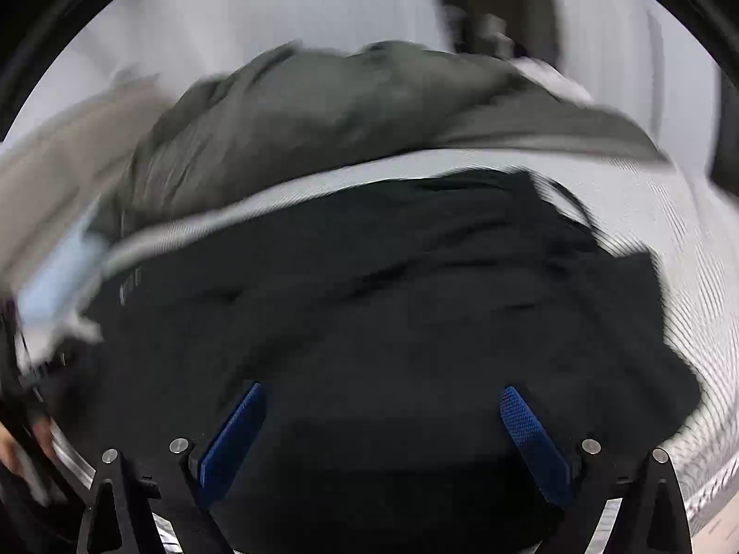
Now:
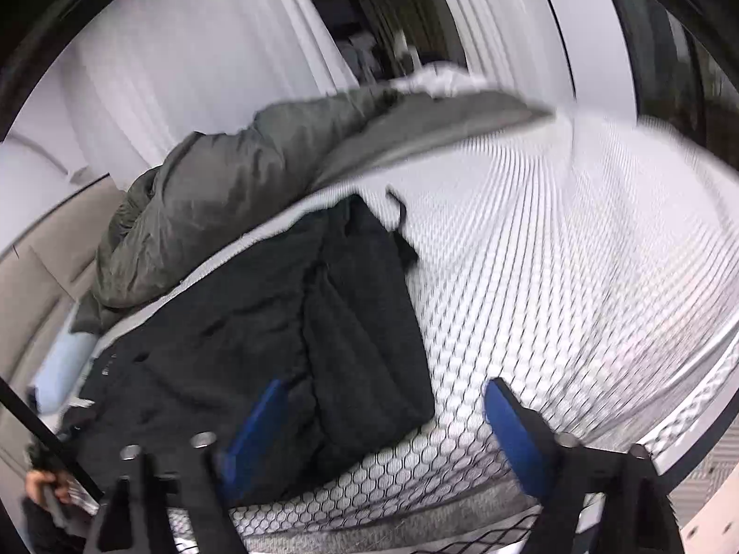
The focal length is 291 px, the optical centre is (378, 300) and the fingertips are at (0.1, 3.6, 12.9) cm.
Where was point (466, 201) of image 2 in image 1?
[649, 226]
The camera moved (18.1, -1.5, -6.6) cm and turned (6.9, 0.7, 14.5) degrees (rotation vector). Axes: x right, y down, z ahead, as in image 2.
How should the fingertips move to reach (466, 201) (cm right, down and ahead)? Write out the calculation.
In image 1: (649, 226)
Lens distortion: too large to triangulate
Depth ≈ 32.0 cm
Right of the camera ≈ 10.5 cm
Down from the camera ≈ -11.7 cm
From the fingertips = (right, down, depth) - fingertips = (10.5, -11.7, 32.0) - (0.1, 3.6, 12.9) = (10.4, -15.3, 19.1) cm
Between the fingers? no
